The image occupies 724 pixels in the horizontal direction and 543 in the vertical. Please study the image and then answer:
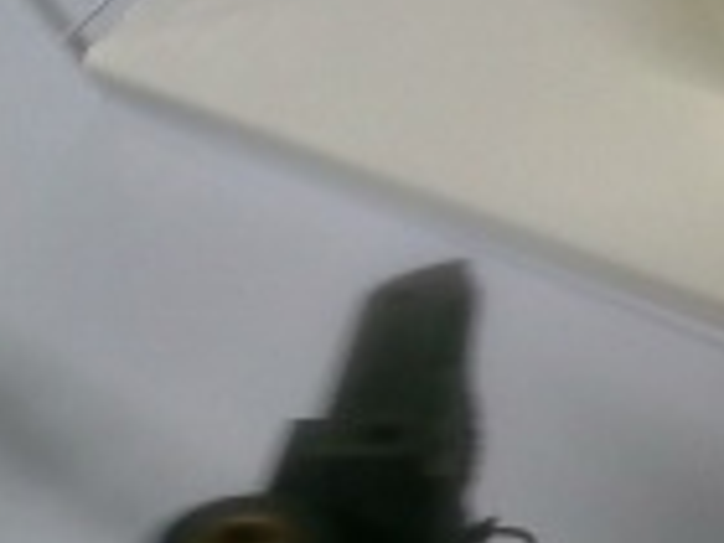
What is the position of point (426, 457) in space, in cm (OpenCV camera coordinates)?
(0.5, 1.3, 7.7)

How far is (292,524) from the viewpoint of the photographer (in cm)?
7.5

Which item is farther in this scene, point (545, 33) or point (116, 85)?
point (116, 85)

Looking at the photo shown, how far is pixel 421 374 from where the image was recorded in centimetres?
8.8

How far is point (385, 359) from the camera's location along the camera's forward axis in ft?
0.30

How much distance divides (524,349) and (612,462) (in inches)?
1.15

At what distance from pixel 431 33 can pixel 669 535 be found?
4.75 inches

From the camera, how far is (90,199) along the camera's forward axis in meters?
0.27

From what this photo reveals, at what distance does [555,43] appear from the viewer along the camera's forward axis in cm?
22.2

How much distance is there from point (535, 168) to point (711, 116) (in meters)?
0.03

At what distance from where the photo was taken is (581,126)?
8.11 inches

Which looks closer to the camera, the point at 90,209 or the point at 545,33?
the point at 545,33

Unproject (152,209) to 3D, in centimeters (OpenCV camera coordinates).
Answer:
(-4.6, -1.4, 26.3)

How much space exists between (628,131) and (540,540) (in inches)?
2.97

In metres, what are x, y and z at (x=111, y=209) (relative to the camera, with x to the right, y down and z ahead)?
(-0.057, -0.014, 0.269)

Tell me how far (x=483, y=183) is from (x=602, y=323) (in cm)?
3.4

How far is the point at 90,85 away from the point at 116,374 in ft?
0.33

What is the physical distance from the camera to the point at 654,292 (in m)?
0.18

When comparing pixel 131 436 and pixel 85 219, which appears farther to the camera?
pixel 85 219

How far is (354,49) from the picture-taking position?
0.25 m

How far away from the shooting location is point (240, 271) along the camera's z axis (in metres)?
0.24
